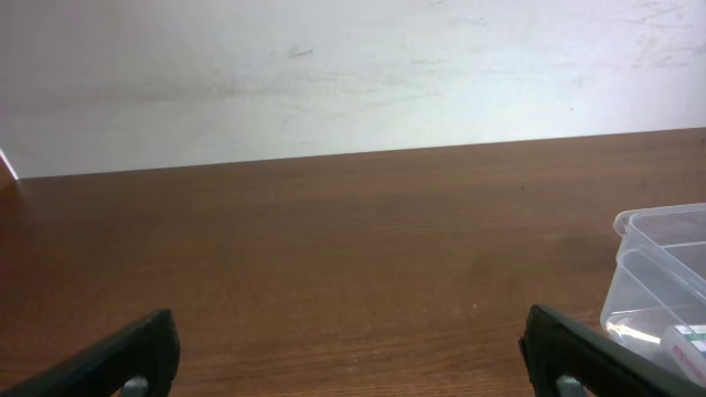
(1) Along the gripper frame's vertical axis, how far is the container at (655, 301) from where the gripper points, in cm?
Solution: down 10.3 centimetres
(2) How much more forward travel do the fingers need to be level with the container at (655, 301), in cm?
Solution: 12.3 centimetres
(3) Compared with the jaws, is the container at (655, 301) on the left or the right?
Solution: right
